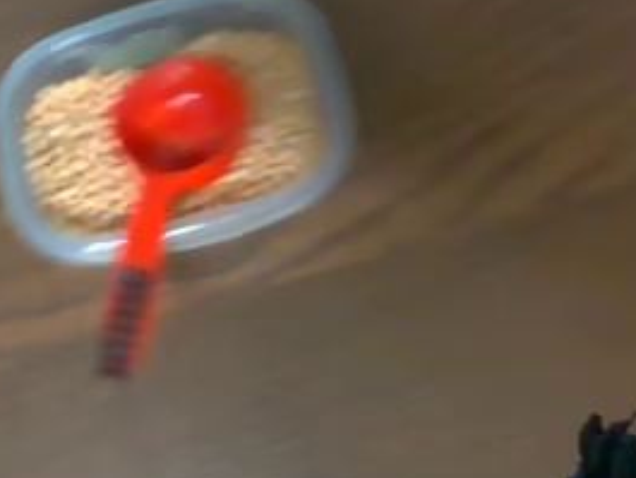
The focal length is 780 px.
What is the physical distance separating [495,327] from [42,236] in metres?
0.226

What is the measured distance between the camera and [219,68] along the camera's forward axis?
371 millimetres

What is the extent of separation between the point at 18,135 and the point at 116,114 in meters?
0.050

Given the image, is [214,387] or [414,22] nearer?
[214,387]

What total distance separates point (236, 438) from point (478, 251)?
0.155 metres

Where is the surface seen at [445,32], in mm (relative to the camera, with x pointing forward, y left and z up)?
(451, -66, 113)

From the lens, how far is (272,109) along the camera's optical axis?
0.381 meters

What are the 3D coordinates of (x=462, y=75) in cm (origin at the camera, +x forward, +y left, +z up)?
(44.5, -7.4, 8.8)

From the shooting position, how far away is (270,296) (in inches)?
16.12

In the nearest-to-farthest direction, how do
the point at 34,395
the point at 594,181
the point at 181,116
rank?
the point at 181,116 → the point at 34,395 → the point at 594,181

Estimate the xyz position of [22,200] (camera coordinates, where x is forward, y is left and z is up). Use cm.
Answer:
(34.5, 13.7, 1.8)

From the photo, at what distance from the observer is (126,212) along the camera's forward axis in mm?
362

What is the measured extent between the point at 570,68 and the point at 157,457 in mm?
297

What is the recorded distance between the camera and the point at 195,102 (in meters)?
0.364

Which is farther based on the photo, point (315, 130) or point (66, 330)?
point (66, 330)

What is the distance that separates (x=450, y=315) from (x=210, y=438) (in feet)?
0.443

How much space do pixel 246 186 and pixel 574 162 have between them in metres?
0.175

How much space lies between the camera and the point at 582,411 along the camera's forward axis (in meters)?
0.400

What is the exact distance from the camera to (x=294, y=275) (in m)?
0.413

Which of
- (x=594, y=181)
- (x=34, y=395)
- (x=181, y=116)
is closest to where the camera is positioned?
(x=181, y=116)

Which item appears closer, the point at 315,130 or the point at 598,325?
the point at 315,130

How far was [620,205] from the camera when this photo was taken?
427 mm

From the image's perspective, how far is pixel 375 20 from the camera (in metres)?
0.452
